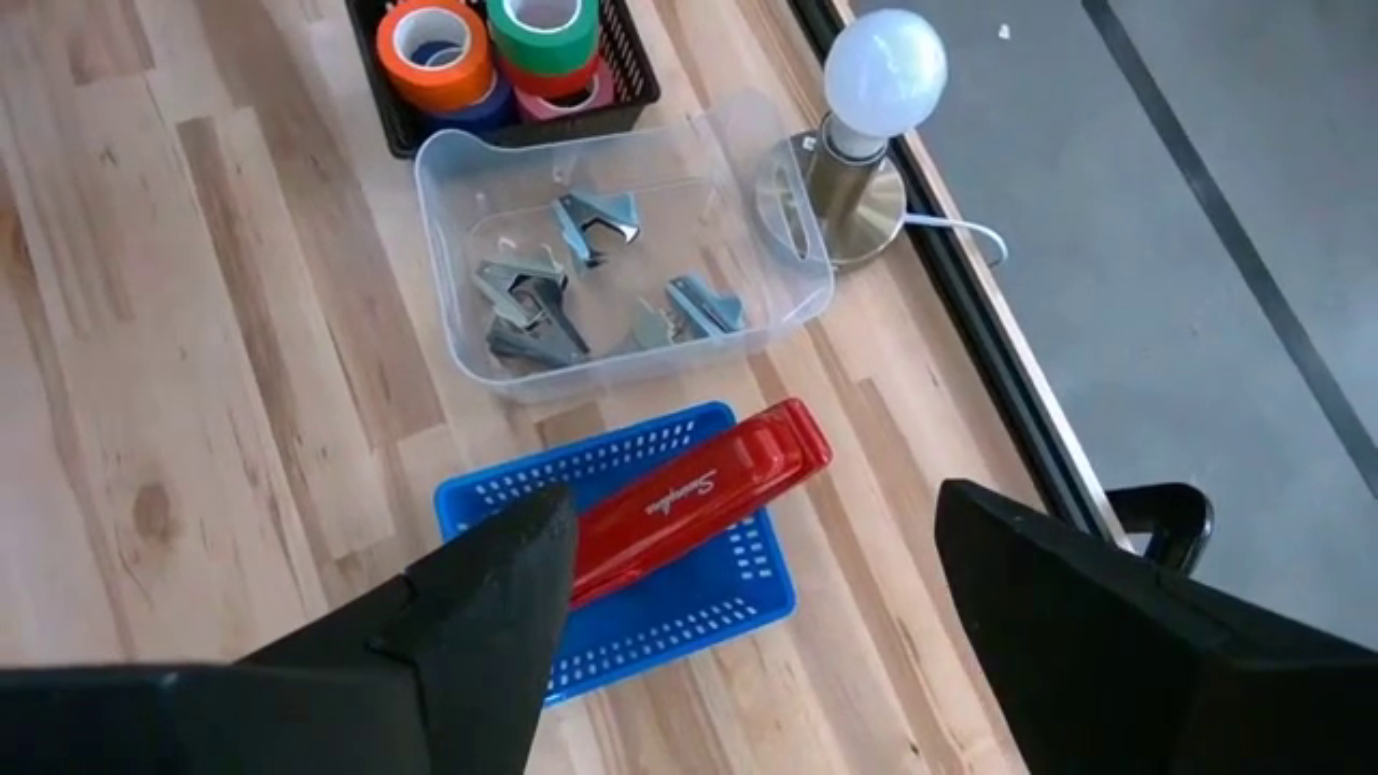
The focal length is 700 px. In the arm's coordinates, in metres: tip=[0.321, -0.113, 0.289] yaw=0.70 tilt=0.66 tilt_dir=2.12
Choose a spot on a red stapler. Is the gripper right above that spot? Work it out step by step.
Red stapler: pixel (700, 500)
Where the gripper would land: (668, 568)
Gap right in the image: about 0.011 m
Gap up in the image: about 0.026 m
Image right, in the arm's axes = (cos(yaw), sin(yaw)) = (cos(0.70), sin(0.70)) = (0.765, 0.644)
Image up, in the arm's axes = (-sin(yaw), cos(yaw)) = (-0.644, 0.765)
Move = gap right * image right + gap up * image up = 0.011 * (0.765, 0.644) + 0.026 * (-0.644, 0.765) = (-0.008, 0.027) m
Target = tip + move = (0.321, -0.113) + (-0.008, 0.027) = (0.313, -0.086) m
Length of the move = sqrt((-0.008)^2 + 0.027^2) = 0.028 m
Lined up (within 0.02 m)? 0.028 >= 0.02, so no
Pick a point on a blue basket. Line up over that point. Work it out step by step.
Blue basket: pixel (647, 627)
Where the gripper would land: (668, 568)
Gap right in the image: about -0.007 m
Gap up in the image: about -0.029 m
Image right, in the arm's axes = (cos(yaw), sin(yaw)) = (cos(0.70), sin(0.70)) = (0.765, 0.644)
Image up, in the arm's axes = (-sin(yaw), cos(yaw)) = (-0.644, 0.765)
Move = gap right * image right + gap up * image up = -0.007 * (0.765, 0.644) + (-0.029) * (-0.644, 0.765) = (0.013, -0.027) m
Target = tip + move = (0.321, -0.113) + (0.013, -0.027) = (0.334, -0.140) m
Length of the move = sqrt(0.013^2 + (-0.027)^2) = 0.030 m
Lined up already (within 0.02 m)? 0.030 >= 0.02, so no
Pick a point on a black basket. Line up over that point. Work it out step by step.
Black basket: pixel (625, 87)
Where the gripper would land: (668, 568)
Gap right in the image: about -0.030 m
Gap up in the image: about 0.295 m
Image right, in the arm's axes = (cos(yaw), sin(yaw)) = (cos(0.70), sin(0.70)) = (0.765, 0.644)
Image up, in the arm's axes = (-sin(yaw), cos(yaw)) = (-0.644, 0.765)
Move = gap right * image right + gap up * image up = -0.030 * (0.765, 0.644) + 0.295 * (-0.644, 0.765) = (-0.213, 0.206) m
Target = tip + move = (0.321, -0.113) + (-0.213, 0.206) = (0.108, 0.093) m
Length of the move = sqrt((-0.213)^2 + 0.206^2) = 0.296 m
Lined up already (within 0.02 m)? 0.296 >= 0.02, so no
